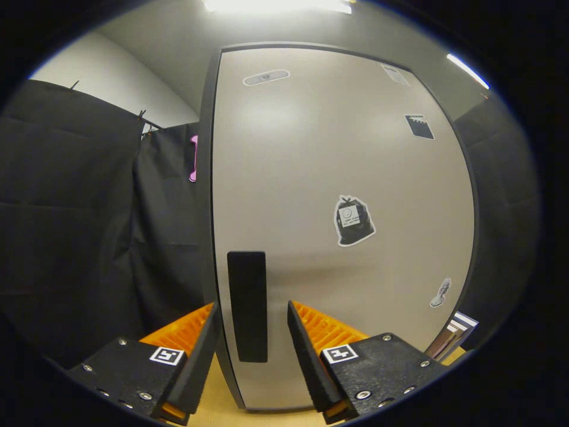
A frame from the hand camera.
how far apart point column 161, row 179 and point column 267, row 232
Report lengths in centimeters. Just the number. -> 94.5
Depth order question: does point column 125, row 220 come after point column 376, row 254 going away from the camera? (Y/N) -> Y
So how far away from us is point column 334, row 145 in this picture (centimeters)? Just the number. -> 17.6
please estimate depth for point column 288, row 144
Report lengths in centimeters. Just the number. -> 16.8
